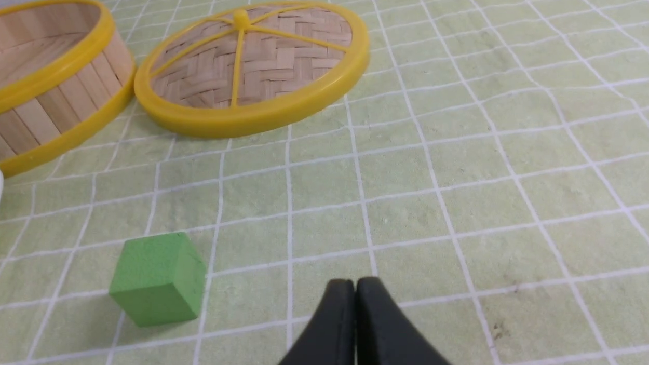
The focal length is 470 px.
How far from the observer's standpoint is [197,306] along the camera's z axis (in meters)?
0.27

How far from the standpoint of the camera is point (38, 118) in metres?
0.39

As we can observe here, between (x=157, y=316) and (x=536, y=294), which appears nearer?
(x=536, y=294)

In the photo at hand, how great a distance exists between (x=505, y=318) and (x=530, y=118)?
166 millimetres

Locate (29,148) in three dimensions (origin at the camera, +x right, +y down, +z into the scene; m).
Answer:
(-0.244, -0.028, 0.397)

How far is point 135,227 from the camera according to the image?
1.084 ft

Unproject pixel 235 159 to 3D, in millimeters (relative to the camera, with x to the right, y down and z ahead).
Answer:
(-68, -18, 363)

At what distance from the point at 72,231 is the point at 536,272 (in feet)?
1.00

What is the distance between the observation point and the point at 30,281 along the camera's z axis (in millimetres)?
310

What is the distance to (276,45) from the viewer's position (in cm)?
42.8

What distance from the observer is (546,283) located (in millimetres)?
243

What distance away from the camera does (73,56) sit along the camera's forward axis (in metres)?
0.40

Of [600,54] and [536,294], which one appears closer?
[536,294]

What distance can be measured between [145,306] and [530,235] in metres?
0.22

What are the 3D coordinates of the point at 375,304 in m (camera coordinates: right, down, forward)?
(0.011, 0.026, 0.098)

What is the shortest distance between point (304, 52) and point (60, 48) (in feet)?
0.94

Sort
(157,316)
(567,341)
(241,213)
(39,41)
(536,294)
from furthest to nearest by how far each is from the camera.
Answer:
(39,41)
(241,213)
(157,316)
(536,294)
(567,341)

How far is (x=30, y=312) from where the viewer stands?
291 millimetres

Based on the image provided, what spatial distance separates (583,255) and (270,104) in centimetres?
25.0

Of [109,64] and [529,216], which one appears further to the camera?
[109,64]

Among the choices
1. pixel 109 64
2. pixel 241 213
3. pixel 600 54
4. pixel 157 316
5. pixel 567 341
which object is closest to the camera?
pixel 567 341

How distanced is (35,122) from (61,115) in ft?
0.07

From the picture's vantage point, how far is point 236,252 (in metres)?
0.30
